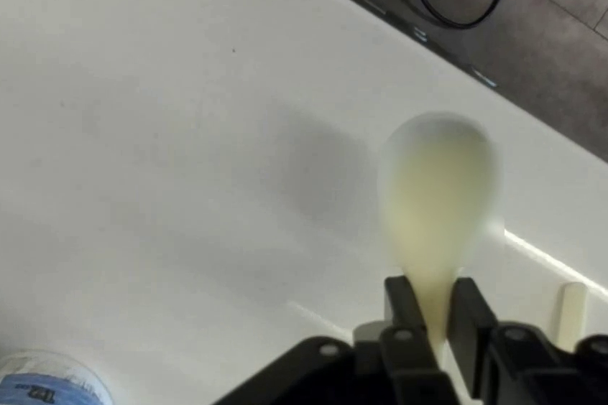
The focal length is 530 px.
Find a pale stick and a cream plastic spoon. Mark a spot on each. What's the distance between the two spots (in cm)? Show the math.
Pale stick: at (570, 315), depth ≈ 21.6 cm
Cream plastic spoon: at (438, 177), depth ≈ 18.0 cm
Difference across the image ≈ 8.0 cm
Depth difference = 21.6 − 18.0 = 3.6 cm
Straight-line distance = √(difference across the image² + depth difference²) = √(8.0² + 3.6²) = 8.8 cm
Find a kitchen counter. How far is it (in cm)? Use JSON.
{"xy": [90, 164], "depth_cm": 20.2}
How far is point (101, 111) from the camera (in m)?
0.195
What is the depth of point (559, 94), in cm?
98.3
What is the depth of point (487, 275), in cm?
21.4
